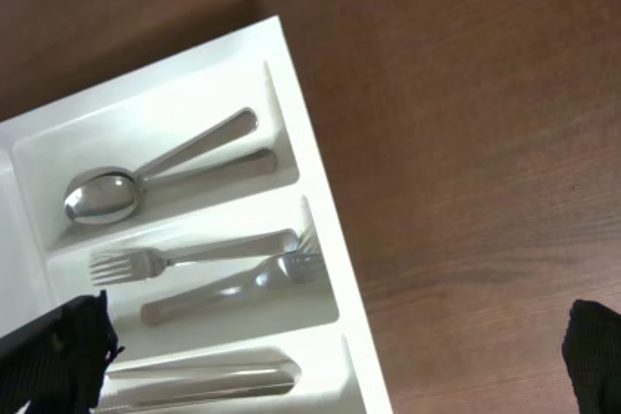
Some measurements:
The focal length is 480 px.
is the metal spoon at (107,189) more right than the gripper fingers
no
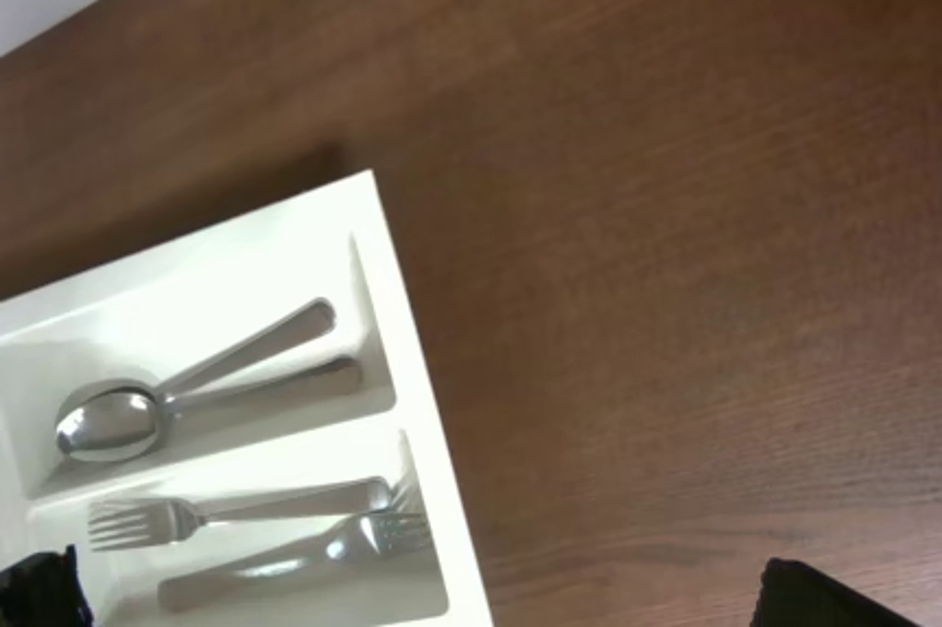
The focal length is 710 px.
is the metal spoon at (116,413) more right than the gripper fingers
no
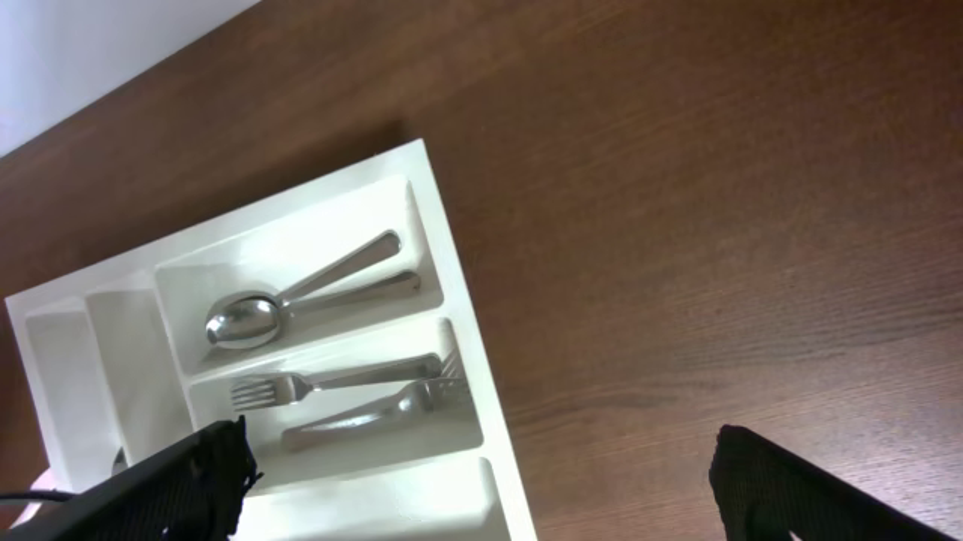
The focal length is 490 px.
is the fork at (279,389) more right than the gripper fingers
no
